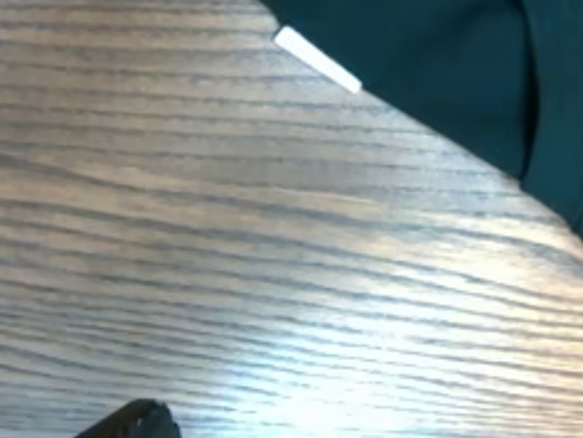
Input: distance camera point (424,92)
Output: The camera is 22.6 centimeters from point (424,92).
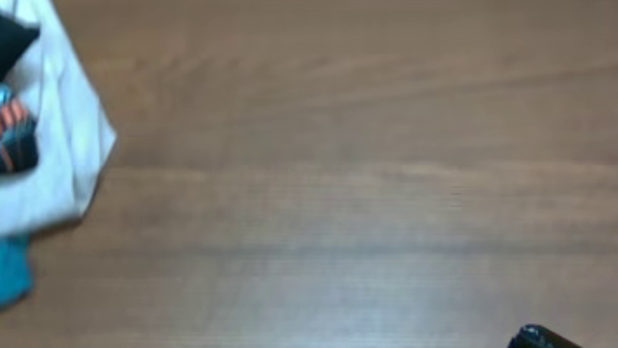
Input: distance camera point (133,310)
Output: The camera is 40.6 centimeters from point (133,310).
